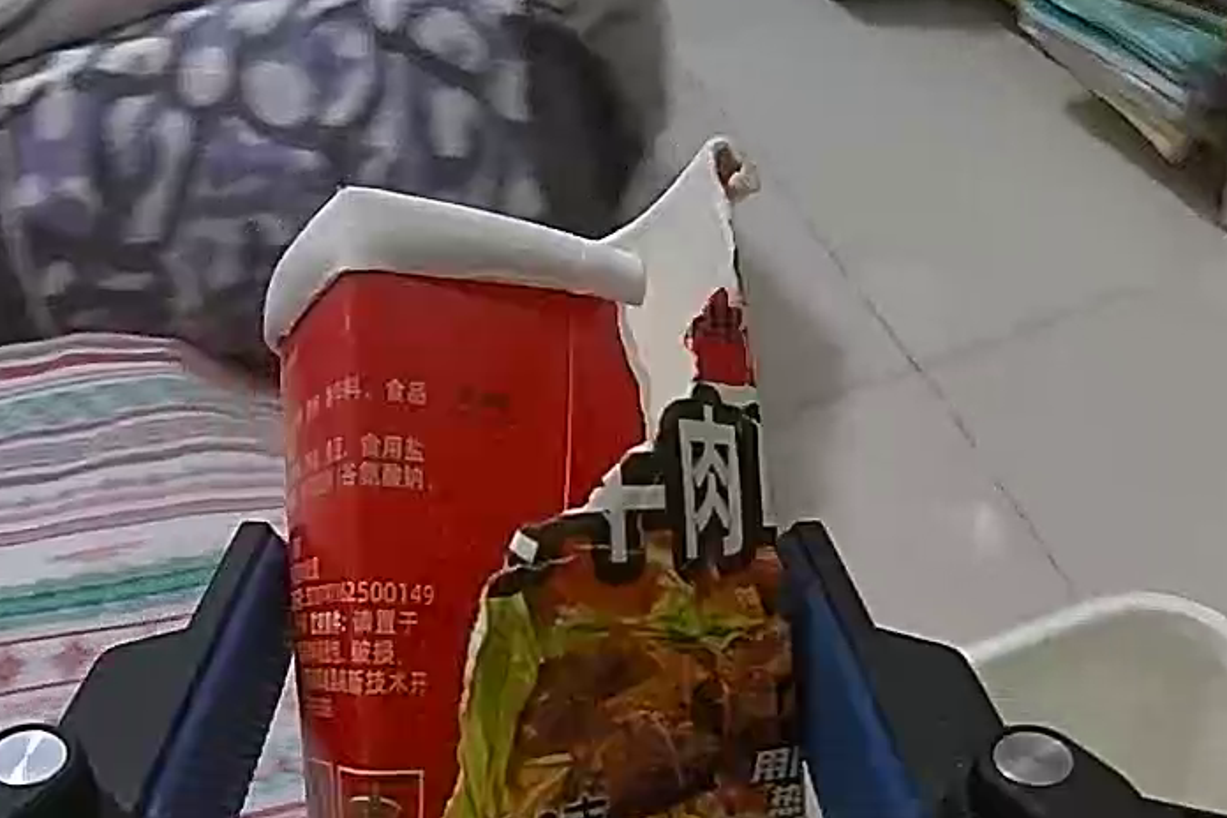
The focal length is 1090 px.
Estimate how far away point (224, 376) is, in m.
0.504
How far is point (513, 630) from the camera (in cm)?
9.5
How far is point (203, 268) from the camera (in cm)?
51.6
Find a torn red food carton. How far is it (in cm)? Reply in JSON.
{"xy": [542, 646], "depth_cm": 9.5}
